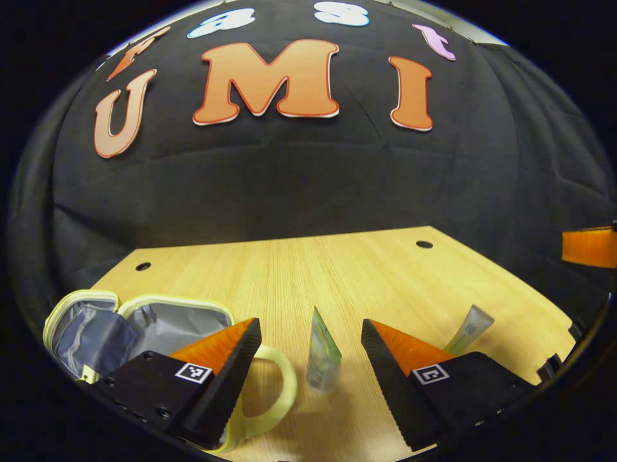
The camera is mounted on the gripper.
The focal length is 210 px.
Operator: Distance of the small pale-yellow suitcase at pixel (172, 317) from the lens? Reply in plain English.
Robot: It's roughly 26.8 cm from the lens.
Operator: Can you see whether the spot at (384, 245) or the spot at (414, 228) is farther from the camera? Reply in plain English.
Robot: The spot at (414, 228), by depth.
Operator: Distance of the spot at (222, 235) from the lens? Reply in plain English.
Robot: I'd say 61.8 cm.
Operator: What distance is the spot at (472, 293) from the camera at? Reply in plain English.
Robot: Roughly 31.2 cm.
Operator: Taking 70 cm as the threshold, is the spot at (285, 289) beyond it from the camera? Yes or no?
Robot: No.
